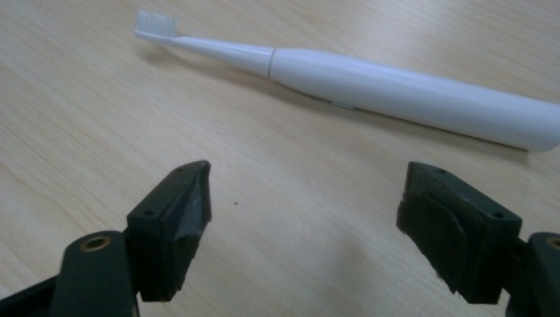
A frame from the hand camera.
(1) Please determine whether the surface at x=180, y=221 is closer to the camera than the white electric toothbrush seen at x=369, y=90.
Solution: Yes.
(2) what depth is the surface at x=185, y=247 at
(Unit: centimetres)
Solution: Roughly 7.4 centimetres.
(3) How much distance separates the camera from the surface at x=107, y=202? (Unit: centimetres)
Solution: Roughly 12.8 centimetres.
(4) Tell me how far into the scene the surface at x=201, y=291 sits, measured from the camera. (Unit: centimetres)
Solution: Roughly 11.5 centimetres.
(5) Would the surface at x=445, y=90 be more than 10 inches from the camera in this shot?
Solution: No.
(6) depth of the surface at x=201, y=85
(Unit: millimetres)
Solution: Roughly 162 millimetres.
